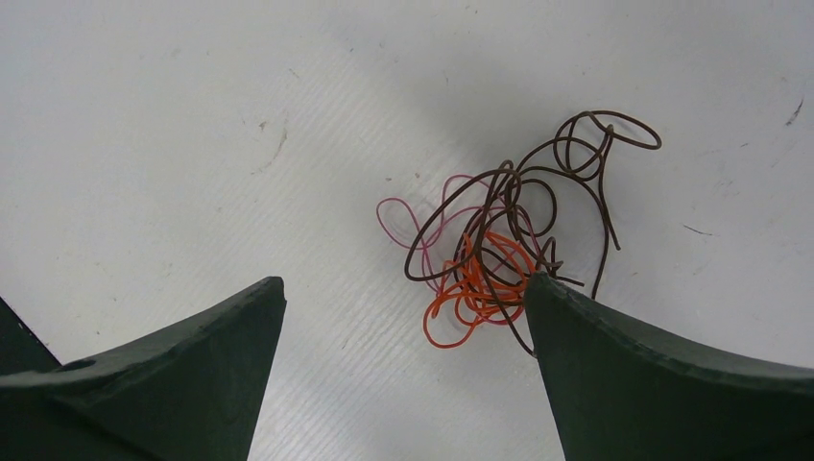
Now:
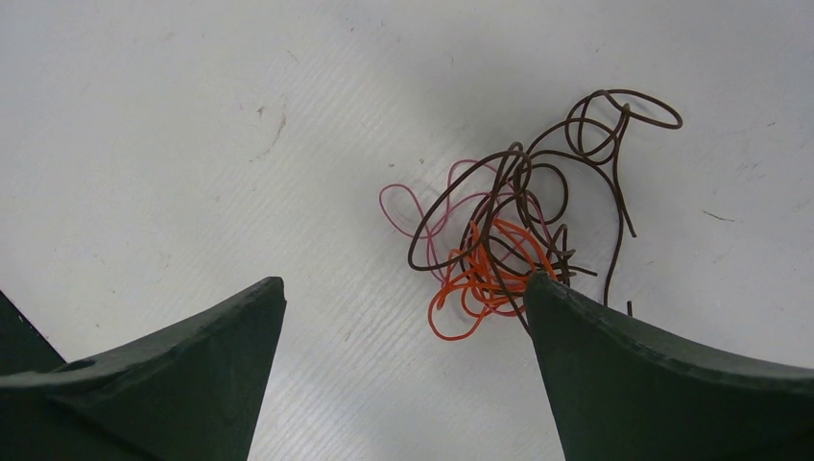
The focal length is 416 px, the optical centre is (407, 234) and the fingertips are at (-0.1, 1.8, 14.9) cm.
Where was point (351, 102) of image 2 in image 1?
[351, 118]
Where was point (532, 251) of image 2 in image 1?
[522, 262]
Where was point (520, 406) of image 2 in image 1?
[512, 412]
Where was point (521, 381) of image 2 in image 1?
[513, 387]
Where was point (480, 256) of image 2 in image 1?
[473, 267]
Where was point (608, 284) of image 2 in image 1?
[594, 294]
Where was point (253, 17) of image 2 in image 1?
[257, 36]
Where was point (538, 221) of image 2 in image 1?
[528, 233]
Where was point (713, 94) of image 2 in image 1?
[690, 116]
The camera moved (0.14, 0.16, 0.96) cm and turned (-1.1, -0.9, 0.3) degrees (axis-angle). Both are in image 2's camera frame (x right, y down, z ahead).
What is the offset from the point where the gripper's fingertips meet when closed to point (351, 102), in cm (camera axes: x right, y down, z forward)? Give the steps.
In image 1: (351, 118)
Lens distortion: small
Corrected for the turn = (351, 118) rotated by (1.1, 0.9, -0.3) degrees = (357, 110)
Disparity in y = 110 − 102 = 8 px, too small to triangulate
Depth ≈ 23.1 cm
Right of the camera = (x − centre x) × depth ÷ focal length = (351 − 407) × 23.1 ÷ 416 = -3.1 cm
Down from the camera = (y − centre y) × depth ÷ focal length = (102 − 234) × 23.1 ÷ 416 = -7.3 cm
From the fingertips = (right, down, depth) − fingertips = (-3.1, -7.3, 23.1) − (-0.1, 1.8, 14.9) = (-3.0, -9.1, 8.2) cm
Would the fingertips close on that exact spot? no
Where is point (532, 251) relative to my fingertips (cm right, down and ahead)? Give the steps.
In image 1: (522, 262)
Lens distortion: small
Corrected for the turn = (522, 262) rotated by (1.1, 0.9, -0.3) degrees = (529, 253)
Disparity in x = 529 − 532 = -3 px, too small to triangulate
Depth ≈ 21.4 cm
Right of the camera = (x − centre x) × depth ÷ focal length = (532 − 407) × 21.4 ÷ 416 = 6.4 cm
Down from the camera = (y − centre y) × depth ÷ focal length = (251 − 234) × 21.4 ÷ 416 = 0.9 cm
From the fingertips = (right, down, depth) − fingertips = (6.4, 0.9, 21.4) − (-0.1, 1.8, 14.9) = (6.5, -0.9, 6.5) cm
Would the fingertips close on that exact spot? no
